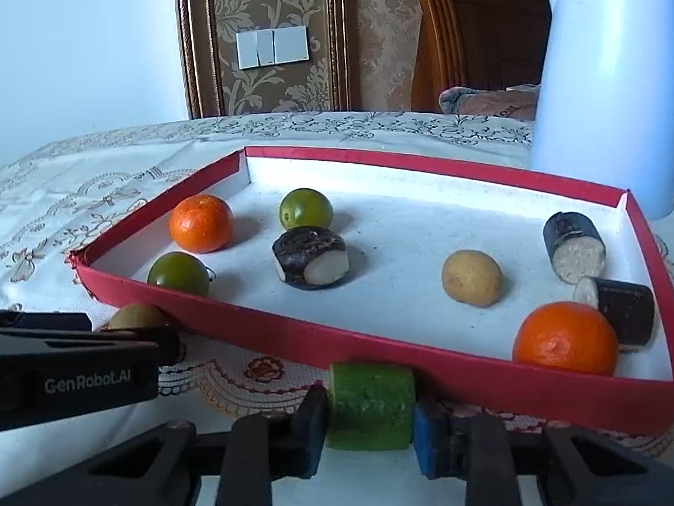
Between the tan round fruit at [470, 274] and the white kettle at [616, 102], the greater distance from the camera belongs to the white kettle.
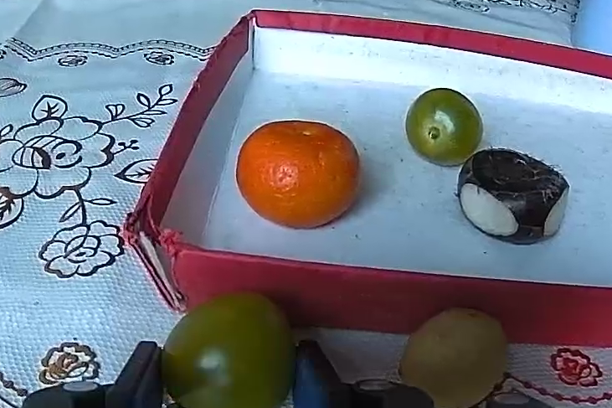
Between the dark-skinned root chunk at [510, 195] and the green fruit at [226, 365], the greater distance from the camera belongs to the dark-skinned root chunk.
